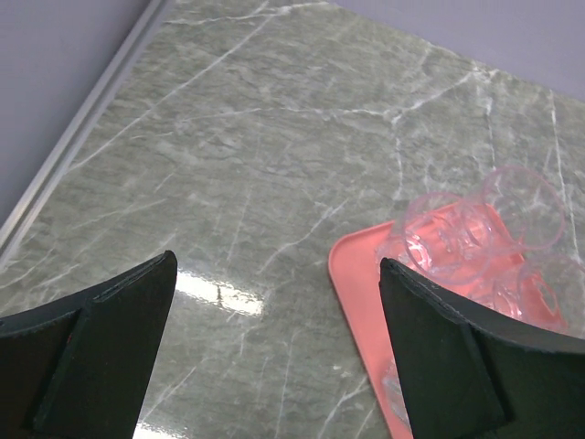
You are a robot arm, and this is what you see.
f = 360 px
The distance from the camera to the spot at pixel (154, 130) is 0.400 metres.
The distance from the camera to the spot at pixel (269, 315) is 0.354 metres.
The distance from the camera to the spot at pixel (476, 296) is 0.388 metres.
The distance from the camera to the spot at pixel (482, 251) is 0.405 metres.
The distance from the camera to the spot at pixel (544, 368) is 0.053 metres.
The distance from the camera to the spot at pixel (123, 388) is 0.105 metres.
